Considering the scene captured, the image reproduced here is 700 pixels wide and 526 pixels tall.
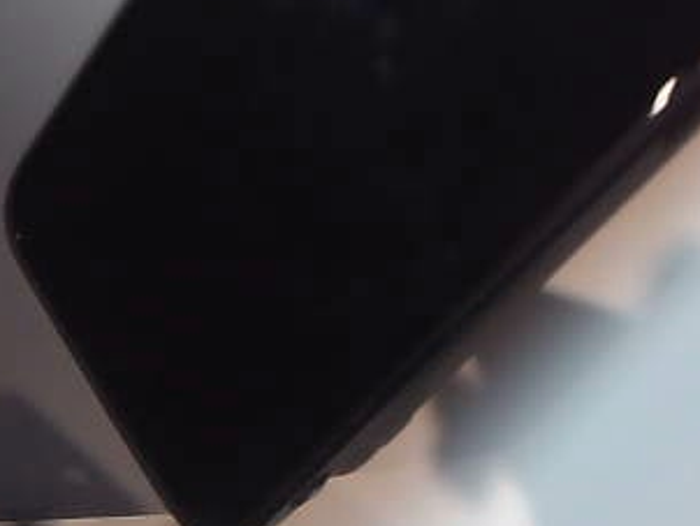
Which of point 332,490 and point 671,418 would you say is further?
point 332,490

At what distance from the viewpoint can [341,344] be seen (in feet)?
0.498

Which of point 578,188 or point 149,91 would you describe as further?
point 149,91

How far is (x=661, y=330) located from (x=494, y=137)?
0.121 ft

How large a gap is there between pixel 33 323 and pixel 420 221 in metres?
0.113

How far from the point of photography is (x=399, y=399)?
150 millimetres

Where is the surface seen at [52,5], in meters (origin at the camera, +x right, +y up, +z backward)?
(-0.061, 0.053, -0.207)

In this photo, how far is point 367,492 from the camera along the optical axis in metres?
0.189

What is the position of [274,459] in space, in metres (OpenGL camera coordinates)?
(-0.011, -0.029, -0.162)

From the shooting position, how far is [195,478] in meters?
0.173

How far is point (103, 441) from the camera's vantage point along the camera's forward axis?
0.210m

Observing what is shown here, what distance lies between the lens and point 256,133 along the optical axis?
15.9cm

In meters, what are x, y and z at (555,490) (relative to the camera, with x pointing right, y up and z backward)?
(0.029, -0.033, -0.164)

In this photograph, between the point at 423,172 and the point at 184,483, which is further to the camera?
the point at 184,483

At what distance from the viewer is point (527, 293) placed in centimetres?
16.4

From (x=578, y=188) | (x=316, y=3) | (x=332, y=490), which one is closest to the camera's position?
(x=578, y=188)

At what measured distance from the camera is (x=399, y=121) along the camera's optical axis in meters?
0.144

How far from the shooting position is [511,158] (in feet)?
0.443

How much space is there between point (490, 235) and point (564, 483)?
4.6 centimetres

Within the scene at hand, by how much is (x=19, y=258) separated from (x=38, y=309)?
0.089 feet

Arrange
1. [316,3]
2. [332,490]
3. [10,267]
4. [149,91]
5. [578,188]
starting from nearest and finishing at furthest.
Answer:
1. [578,188]
2. [316,3]
3. [149,91]
4. [332,490]
5. [10,267]

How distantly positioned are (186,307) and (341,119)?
4.3cm

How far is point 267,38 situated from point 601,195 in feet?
0.181
